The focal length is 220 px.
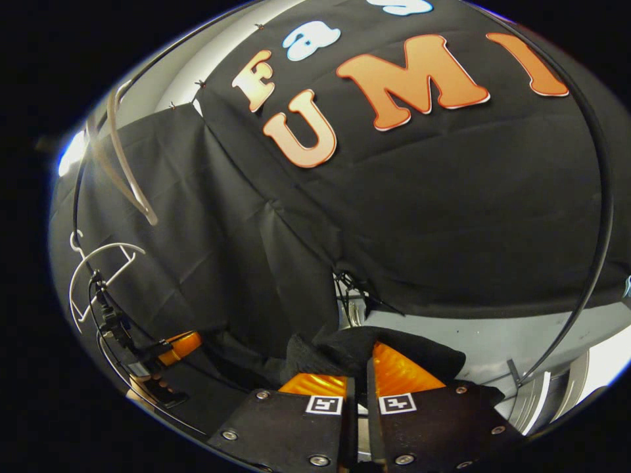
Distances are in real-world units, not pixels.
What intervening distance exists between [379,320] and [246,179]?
1.225m

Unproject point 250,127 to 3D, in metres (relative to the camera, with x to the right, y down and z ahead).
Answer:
(-0.333, -0.577, 0.833)

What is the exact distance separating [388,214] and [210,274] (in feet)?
3.131

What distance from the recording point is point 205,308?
950mm

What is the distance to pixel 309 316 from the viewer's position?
1.102 meters

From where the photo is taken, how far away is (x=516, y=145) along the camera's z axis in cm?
31.0

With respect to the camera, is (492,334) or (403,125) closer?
(403,125)

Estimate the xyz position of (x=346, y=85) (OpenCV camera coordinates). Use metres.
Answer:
(0.063, -0.542, 0.494)

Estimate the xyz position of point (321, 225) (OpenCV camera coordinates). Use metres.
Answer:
(0.029, -0.058, 0.990)

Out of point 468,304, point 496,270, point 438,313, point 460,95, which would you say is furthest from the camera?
point 438,313

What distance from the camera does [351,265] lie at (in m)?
1.092

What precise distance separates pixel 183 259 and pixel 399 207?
1070mm

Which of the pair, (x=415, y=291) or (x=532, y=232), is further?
(x=415, y=291)

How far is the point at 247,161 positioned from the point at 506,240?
1212 mm

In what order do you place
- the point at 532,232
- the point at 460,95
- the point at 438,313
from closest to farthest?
the point at 460,95, the point at 532,232, the point at 438,313

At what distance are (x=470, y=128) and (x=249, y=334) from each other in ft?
4.745

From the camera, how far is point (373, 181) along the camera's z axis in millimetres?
677

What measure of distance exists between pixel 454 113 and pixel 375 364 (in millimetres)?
632

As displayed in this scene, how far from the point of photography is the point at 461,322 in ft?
2.799

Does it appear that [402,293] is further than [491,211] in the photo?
Yes

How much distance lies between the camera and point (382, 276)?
3.382ft

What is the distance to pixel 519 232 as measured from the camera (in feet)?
1.459

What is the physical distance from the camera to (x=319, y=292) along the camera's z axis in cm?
111.3
